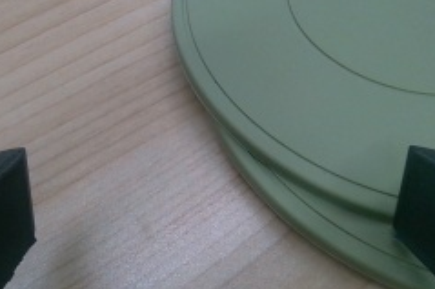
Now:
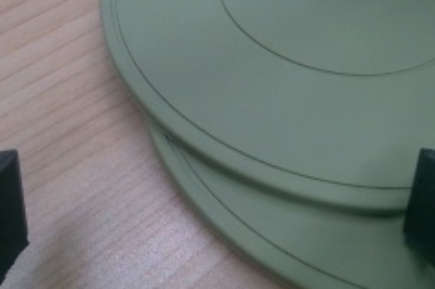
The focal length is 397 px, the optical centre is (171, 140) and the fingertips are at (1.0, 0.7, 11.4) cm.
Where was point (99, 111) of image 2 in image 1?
[160, 96]
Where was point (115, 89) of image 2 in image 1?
[176, 76]
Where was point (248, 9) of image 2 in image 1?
[312, 12]
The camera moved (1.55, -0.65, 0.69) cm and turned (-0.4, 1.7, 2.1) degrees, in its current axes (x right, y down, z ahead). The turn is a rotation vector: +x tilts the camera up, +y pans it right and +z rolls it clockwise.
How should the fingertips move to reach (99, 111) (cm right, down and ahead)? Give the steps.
Match in image 1: (160, 96)
Lens distortion: small
Without the rotation = (160, 96) rotated by (0.4, -1.7, -2.1) degrees = (147, 94)
Disparity in x = 147 − 99 = 48 px
Pixels from centre = 147 − 171 = -24 px
Depth = (focal length × move right − pixels from centre × move ahead) ÷ disparity = (397 × 1.55 − (-24) × 0.69) ÷ 48 = (615.35 − (-16.56)) ÷ 48 = 631.91 ÷ 48 = 13.2 cm
Right of the camera = (x − centre x) × depth ÷ focal length = (99 − 171) × 13.2 ÷ 397 = -2.4 cm
Down from the camera = (y − centre y) × depth ÷ focal length = (111 − 140) × 13.2 ÷ 397 = -1.0 cm
From the fingertips = (right, down, depth) − fingertips = (-2.4, -1.0, 13.2) − (1.0, 0.7, 11.4) = (-3.4, -1.7, 1.8) cm
Between the fingers? no
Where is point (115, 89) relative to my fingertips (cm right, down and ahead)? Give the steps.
Match in image 1: (176, 76)
Lens distortion: small
Without the rotation = (176, 76) rotated by (0.4, -1.7, -2.1) degrees = (162, 73)
Disparity in x = 162 − 115 = 47 px
Pixels from centre = 162 − 171 = -9 px
Depth = (focal length × move right − pixels from centre × move ahead) ÷ disparity = (397 × 1.55 − (-9) × 0.69) ÷ 47 = (615.35 − (-6.21)) ÷ 47 = 621.56 ÷ 47 = 13.2 cm
Right of the camera = (x − centre x) × depth ÷ focal length = (115 − 171) × 13.2 ÷ 397 = -1.9 cm
Down from the camera = (y − centre y) × depth ÷ focal length = (89 − 140) × 13.2 ÷ 397 = -1.7 cm
From the fingertips = (right, down, depth) − fingertips = (-1.9, -1.7, 13.2) − (1.0, 0.7, 11.4) = (-2.9, -2.4, 1.8) cm
Between the fingers? no
